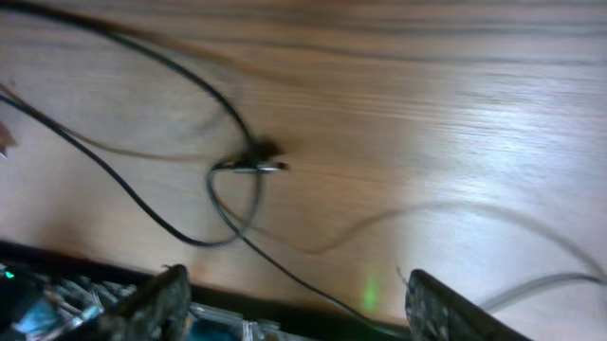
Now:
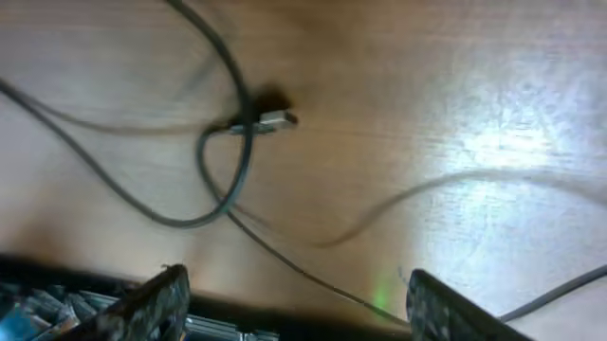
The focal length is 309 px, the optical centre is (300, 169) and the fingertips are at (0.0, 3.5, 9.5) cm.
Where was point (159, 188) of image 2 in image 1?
[175, 203]
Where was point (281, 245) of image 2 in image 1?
[277, 251]
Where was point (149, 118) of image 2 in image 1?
[166, 151]
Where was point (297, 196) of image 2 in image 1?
[289, 216]
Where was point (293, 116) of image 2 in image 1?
[284, 164]
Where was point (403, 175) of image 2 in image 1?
[374, 205]
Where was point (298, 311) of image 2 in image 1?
[299, 303]
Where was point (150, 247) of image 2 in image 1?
[164, 248]
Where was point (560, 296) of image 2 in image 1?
[517, 295]
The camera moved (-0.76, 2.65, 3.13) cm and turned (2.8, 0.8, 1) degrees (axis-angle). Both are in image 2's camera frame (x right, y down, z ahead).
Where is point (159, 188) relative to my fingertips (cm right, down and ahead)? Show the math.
In image 1: (175, 203)
Lens distortion: small
Corrected for the turn = (175, 203) rotated by (-2.8, -0.8, -1) degrees = (170, 221)
Shift in y = 221 − 188 = 33 px
Pixels from centre = 221 − 169 = 52 px
Depth = (focal length × move down − pixels from centre × move ahead) ÷ shift = (309 × 2.65 − 52 × 3.13) ÷ 33 = (818.85 − 162.76) ÷ 33 = 656.09 ÷ 33 = 19.9 cm
Right of the camera = (x − centre x) × depth ÷ focal length = (159 − 300) × 19.9 ÷ 309 = -9.1 cm
Down from the camera = (y − centre y) × depth ÷ focal length = (188 − 169) × 19.9 ÷ 309 = 1.2 cm
From the fingertips = (right, down, depth) − fingertips = (-9.1, 1.2, 19.9) − (0.0, 3.5, 9.5) = (-9.1, -2.3, 10.4) cm
Between the fingers? no
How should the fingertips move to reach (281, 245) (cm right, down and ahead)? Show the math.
In image 1: (277, 251)
Lens distortion: small
Corrected for the turn = (277, 251) rotated by (-2.8, -0.8, -1) degrees = (274, 268)
Shift in y = 268 − 245 = 23 px
Pixels from centre = 268 − 169 = 99 px
Depth = (focal length × move down − pixels from centre × move ahead) ÷ shift = (309 × 2.65 − 99 × 3.13) ÷ 23 = (818.85 − 309.87) ÷ 23 = 508.98 ÷ 23 = 22.1 cm
Right of the camera = (x − centre x) × depth ÷ focal length = (281 − 300) × 22.1 ÷ 309 = -1.4 cm
Down from the camera = (y − centre y) × depth ÷ focal length = (245 − 169) × 22.1 ÷ 309 = 5.4 cm
From the fingertips = (right, down, depth) − fingertips = (-1.4, 5.4, 22.1) − (0.0, 3.5, 9.5) = (-1.4, 1.9, 12.6) cm
Between the fingers? no
